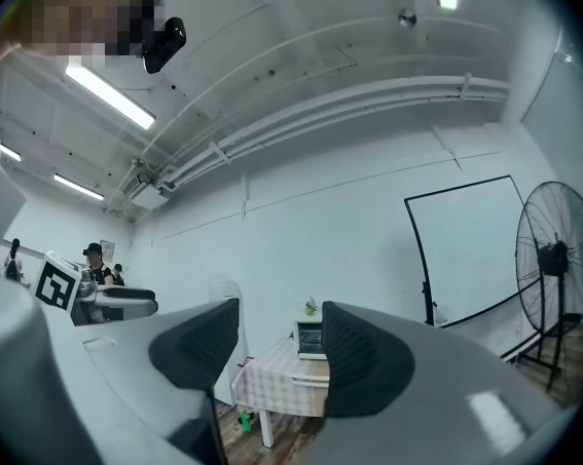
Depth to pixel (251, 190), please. 1918 mm
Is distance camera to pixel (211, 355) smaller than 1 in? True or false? false
